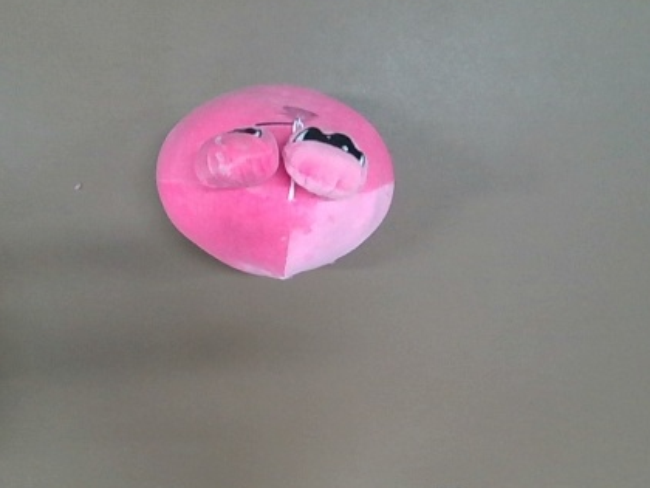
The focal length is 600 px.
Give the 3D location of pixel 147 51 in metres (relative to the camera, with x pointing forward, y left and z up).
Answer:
(0.543, 0.160, 0.172)

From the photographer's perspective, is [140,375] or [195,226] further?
[140,375]

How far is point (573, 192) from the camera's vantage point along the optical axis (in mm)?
573

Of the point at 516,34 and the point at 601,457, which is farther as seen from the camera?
the point at 601,457

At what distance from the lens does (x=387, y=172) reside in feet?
1.60

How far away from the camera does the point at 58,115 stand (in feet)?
1.80

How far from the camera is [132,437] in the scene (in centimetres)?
60.5

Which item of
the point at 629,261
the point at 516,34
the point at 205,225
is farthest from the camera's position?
the point at 629,261

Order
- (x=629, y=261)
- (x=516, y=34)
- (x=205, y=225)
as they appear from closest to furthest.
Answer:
(x=205, y=225)
(x=516, y=34)
(x=629, y=261)

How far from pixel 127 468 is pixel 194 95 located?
0.39 meters

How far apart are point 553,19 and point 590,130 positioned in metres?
0.10

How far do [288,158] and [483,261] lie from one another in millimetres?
270

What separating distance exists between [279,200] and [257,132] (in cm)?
4.9

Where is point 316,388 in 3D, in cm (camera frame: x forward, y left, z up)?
(60.0, 0.9, -14.6)

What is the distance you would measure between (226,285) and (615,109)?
395 millimetres

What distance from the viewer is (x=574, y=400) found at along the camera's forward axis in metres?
0.61

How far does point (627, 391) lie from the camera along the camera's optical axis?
0.61 m

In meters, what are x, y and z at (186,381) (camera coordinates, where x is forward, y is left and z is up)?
(0.596, 0.141, -0.140)

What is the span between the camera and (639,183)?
1.879ft

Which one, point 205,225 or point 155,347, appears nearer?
point 205,225

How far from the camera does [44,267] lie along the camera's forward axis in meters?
0.57

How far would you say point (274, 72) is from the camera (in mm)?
549

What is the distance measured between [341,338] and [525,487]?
257 millimetres
